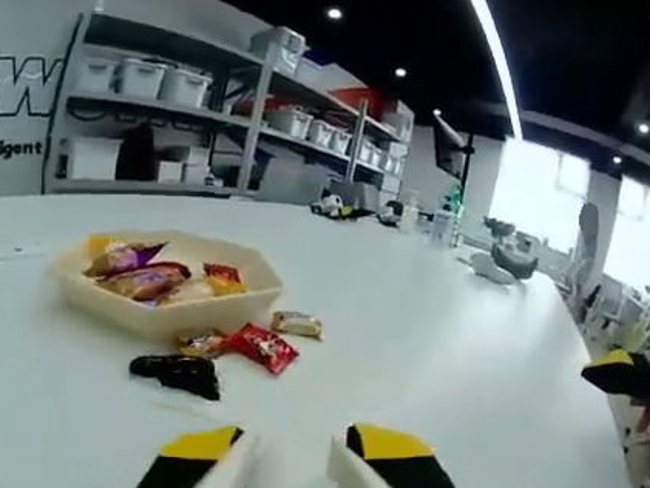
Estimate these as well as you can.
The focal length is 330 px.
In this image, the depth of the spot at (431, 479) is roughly 2.4 inches.
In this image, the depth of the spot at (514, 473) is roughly 5.0 inches.
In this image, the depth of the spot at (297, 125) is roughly 112.4 inches.
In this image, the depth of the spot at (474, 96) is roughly 169.4 inches.
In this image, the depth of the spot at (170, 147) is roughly 94.6 inches.
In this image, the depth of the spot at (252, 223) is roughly 29.2 inches.
